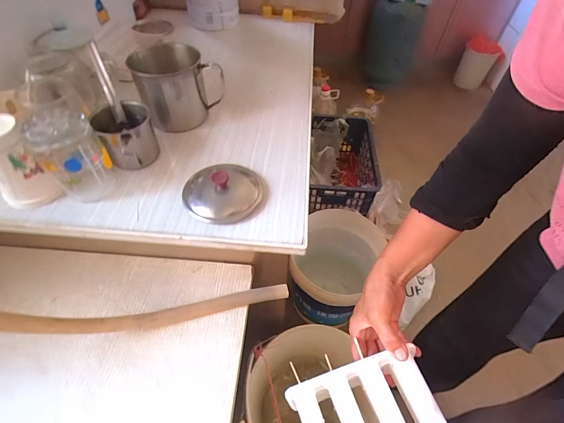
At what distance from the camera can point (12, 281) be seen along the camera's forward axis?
491mm

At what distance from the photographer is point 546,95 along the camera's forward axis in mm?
241

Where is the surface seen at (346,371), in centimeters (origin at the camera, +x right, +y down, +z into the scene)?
(7.6, 19.1, 35.5)

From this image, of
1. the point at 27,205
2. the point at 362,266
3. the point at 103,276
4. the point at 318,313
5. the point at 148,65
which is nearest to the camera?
the point at 27,205

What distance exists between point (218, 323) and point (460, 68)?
2.68 metres

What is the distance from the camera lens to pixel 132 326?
42.6 centimetres

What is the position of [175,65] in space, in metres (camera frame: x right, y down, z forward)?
(-0.169, -0.232, 0.476)

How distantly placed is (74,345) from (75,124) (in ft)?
1.03

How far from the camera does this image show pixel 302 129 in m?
0.51

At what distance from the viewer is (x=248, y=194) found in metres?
0.41

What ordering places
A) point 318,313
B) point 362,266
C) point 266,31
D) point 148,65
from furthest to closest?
point 362,266
point 318,313
point 266,31
point 148,65

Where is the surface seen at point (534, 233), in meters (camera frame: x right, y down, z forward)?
(0.429, 0.038, 0.508)

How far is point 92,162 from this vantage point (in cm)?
34.5

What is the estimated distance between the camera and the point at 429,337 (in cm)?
83.9

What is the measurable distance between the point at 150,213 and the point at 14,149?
0.16m

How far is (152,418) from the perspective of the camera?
384 millimetres

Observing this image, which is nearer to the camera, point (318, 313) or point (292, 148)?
point (292, 148)

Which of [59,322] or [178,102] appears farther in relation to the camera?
[178,102]

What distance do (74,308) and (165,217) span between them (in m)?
0.25

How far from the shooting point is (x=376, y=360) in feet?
1.17

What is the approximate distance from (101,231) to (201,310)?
7.20 inches

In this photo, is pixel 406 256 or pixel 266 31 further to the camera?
pixel 266 31

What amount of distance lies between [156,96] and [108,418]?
44.0 cm
